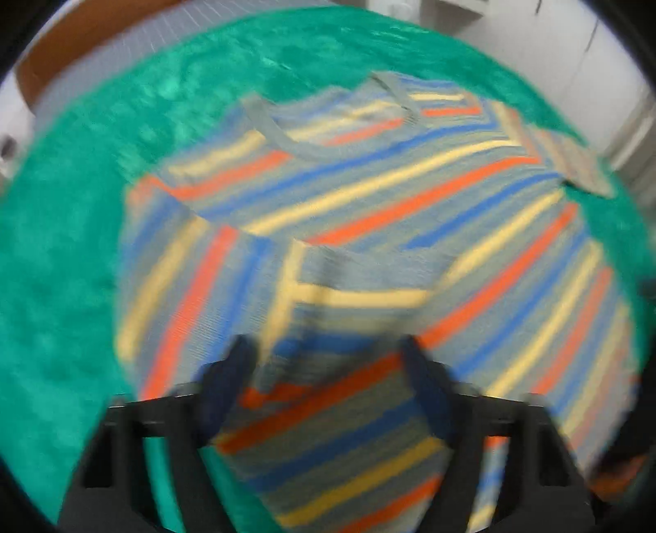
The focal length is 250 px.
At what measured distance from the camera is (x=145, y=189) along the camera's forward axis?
0.529 ft

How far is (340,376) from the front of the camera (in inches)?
4.59

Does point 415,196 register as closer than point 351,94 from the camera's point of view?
Yes

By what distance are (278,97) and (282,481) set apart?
0.989 ft

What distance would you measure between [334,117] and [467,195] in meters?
0.12

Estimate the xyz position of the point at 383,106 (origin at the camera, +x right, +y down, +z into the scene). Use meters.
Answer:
(0.054, -0.154, 0.193)

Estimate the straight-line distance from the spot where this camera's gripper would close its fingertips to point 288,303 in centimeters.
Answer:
2.7

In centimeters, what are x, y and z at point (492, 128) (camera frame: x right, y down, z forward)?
(17.9, -15.5, 19.6)

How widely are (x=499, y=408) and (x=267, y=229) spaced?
0.465ft

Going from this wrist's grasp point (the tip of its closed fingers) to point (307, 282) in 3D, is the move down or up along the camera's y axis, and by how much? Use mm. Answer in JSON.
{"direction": "up", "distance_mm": 30}

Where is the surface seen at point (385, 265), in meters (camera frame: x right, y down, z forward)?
(0.032, -0.004, 0.135)

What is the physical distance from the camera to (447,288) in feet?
0.42

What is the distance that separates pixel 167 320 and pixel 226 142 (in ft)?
0.48

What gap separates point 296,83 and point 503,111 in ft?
0.87

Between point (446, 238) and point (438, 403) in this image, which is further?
point (446, 238)

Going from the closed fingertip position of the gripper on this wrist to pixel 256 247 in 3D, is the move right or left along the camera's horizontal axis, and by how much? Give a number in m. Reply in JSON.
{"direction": "left", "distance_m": 0.039}

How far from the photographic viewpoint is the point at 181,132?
0.621ft

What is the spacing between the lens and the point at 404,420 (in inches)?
4.28

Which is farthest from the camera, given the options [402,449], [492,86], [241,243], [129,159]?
[492,86]

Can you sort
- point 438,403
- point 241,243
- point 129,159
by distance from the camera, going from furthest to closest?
point 129,159 → point 241,243 → point 438,403

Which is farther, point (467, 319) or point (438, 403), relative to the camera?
point (467, 319)

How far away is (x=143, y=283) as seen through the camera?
0.13 m

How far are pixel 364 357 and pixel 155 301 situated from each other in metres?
0.12

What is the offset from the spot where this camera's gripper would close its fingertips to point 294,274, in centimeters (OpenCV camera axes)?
(-1.6, -3.4, 0.2)

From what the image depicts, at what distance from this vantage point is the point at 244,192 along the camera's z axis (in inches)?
6.10

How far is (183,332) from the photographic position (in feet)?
0.39

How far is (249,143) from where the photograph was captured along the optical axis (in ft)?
0.58
